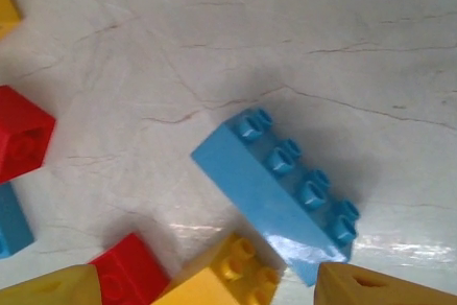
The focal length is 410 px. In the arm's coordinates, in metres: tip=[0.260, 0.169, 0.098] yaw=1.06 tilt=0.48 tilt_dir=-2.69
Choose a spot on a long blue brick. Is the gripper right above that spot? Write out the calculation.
Long blue brick: pixel (278, 194)
Where the gripper would land: (269, 203)
Offset right in the image ~ 0.003 m
Offset up in the image ~ 0.004 m
Image right, in the arm's axes = (cos(yaw), sin(yaw)) = (cos(1.06), sin(1.06)) = (0.489, 0.872)
Image up, in the arm's axes = (-sin(yaw), cos(yaw)) = (-0.872, 0.489)
Move = offset right * image right + offset up * image up = 0.003 * (0.489, 0.872) + 0.004 * (-0.872, 0.489) = (-0.002, 0.005) m
New position = tip + move = (0.260, 0.169) + (-0.002, 0.005) = (0.258, 0.174) m
Distance to move = sqrt((-0.002)**2 + 0.005**2) = 0.005 m
Lined up (within 0.02 m)? 0.005 < 0.02, so yes
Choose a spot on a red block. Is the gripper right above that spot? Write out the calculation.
Red block: pixel (133, 281)
Where the gripper would land: (269, 203)
Offset right in the image ~ -0.067 m
Offset up in the image ~ -0.051 m
Image right, in the arm's axes = (cos(yaw), sin(yaw)) = (cos(1.06), sin(1.06)) = (0.489, 0.872)
Image up, in the arm's axes = (-sin(yaw), cos(yaw)) = (-0.872, 0.489)
Move = offset right * image right + offset up * image up = -0.067 * (0.489, 0.872) + (-0.051) * (-0.872, 0.489) = (0.012, -0.083) m
New position = tip + move = (0.260, 0.169) + (0.012, -0.083) = (0.272, 0.086) m
Distance to move = sqrt(0.012**2 + (-0.083)**2) = 0.084 m
Lined up (within 0.02 m)? 0.084 >= 0.02, so no
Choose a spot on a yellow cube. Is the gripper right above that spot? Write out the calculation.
Yellow cube: pixel (215, 297)
Where the gripper would land: (269, 203)
Offset right in the image ~ -0.021 m
Offset up in the image ~ -0.042 m
Image right, in the arm's axes = (cos(yaw), sin(yaw)) = (cos(1.06), sin(1.06)) = (0.489, 0.872)
Image up, in the arm's axes = (-sin(yaw), cos(yaw)) = (-0.872, 0.489)
Move = offset right * image right + offset up * image up = -0.021 * (0.489, 0.872) + (-0.042) * (-0.872, 0.489) = (0.026, -0.039) m
New position = tip + move = (0.260, 0.169) + (0.026, -0.039) = (0.286, 0.130) m
Distance to move = sqrt(0.026**2 + (-0.039)**2) = 0.047 m
Lined up (within 0.02 m)? 0.047 >= 0.02, so no
